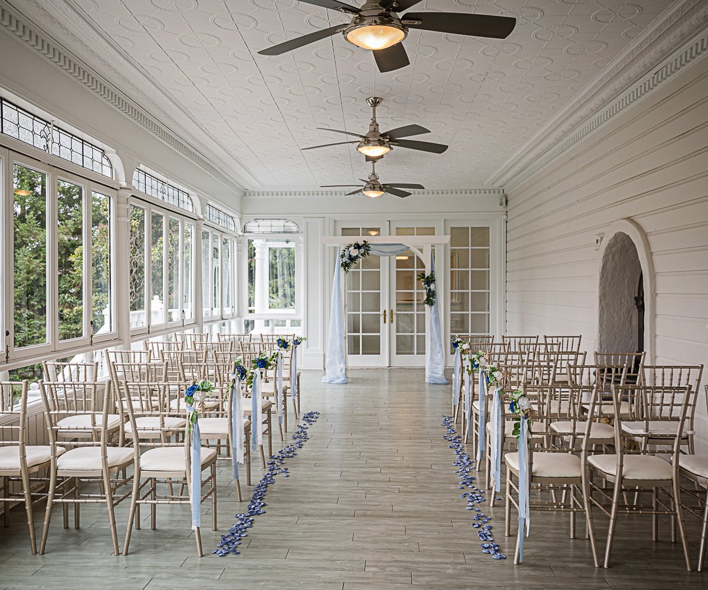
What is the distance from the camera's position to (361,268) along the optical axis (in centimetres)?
1159

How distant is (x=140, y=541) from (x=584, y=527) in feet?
9.62

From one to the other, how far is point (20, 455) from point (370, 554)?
217 cm

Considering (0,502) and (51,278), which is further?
(51,278)

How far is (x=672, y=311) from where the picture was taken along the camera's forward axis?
4.89 meters

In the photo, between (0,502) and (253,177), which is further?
(253,177)

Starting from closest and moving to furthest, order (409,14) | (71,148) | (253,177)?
1. (409,14)
2. (71,148)
3. (253,177)

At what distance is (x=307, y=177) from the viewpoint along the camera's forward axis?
33.5 ft

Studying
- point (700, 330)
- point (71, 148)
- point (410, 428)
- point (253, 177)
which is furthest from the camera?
point (253, 177)

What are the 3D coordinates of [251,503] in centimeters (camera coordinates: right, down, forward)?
(-77, 156, 411)

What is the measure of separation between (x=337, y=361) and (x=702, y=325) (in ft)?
19.7

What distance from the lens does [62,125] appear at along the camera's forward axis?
16.4 feet

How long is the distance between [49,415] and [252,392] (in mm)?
1689

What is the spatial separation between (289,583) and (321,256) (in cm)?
880

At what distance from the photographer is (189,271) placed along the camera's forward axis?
871cm

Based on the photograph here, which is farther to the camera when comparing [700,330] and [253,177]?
[253,177]

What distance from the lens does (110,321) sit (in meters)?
6.02

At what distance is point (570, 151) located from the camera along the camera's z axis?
746cm

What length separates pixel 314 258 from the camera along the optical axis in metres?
11.5

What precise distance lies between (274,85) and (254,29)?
121 centimetres

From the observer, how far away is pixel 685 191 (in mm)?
4688

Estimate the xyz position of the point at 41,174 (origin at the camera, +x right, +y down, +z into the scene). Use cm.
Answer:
(-269, -103, 474)

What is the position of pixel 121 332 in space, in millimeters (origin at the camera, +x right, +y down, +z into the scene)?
(-2606, 419, 6160)
